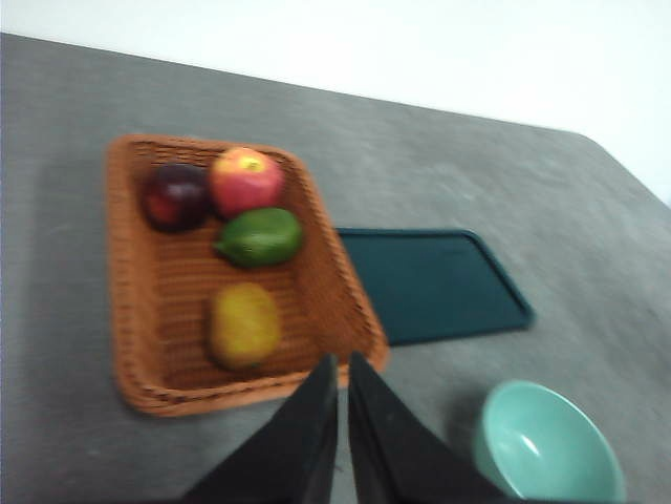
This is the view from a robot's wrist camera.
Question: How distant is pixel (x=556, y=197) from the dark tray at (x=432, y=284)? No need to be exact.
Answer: approx 17 inches

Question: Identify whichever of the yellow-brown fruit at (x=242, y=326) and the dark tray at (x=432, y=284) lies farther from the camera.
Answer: The more distant is the dark tray.

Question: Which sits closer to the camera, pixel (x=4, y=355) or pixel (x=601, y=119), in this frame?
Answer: Pixel (x=4, y=355) sits closer.

